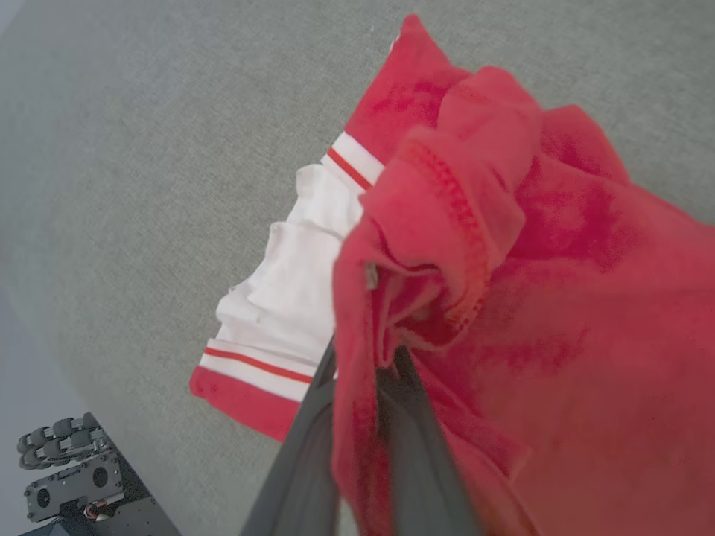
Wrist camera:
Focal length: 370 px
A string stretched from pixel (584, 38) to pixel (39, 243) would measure 37.1 cm.
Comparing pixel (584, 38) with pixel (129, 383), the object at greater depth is pixel (129, 383).
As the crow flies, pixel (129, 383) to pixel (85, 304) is 6.6 cm.
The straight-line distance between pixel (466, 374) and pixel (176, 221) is 18.3 cm.
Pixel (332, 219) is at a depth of 16.8 cm.
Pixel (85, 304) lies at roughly 24.0 cm from the camera.
